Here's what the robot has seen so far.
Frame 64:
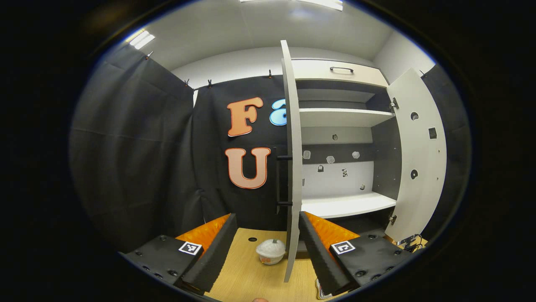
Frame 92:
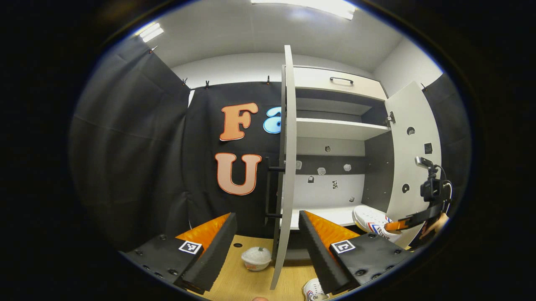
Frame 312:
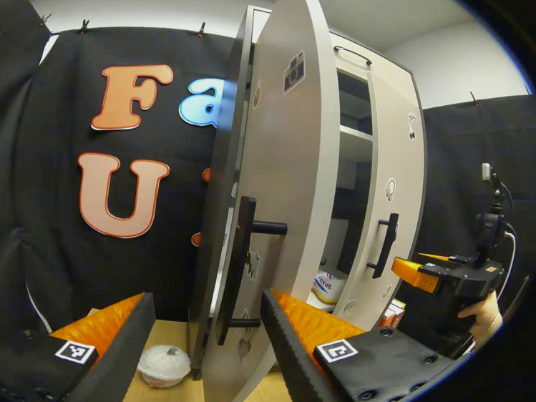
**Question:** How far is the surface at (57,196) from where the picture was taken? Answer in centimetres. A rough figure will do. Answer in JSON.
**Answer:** {"value_cm": 57}

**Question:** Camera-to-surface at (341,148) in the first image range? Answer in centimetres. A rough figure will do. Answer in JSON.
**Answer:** {"value_cm": 72}

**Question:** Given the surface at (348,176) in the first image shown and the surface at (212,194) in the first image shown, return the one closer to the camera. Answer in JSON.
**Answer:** {"value": "surface at (348,176) in the first image shown"}

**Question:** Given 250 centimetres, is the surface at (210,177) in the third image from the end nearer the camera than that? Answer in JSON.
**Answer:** {"value": true}

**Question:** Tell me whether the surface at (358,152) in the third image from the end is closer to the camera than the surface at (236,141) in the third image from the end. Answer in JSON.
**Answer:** {"value": true}

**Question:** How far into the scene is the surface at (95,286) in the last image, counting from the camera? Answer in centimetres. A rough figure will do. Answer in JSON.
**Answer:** {"value_cm": 67}

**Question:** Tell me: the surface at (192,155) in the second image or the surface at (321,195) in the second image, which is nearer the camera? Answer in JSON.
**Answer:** {"value": "surface at (321,195) in the second image"}

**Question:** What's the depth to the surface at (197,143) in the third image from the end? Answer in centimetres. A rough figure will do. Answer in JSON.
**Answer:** {"value_cm": 109}

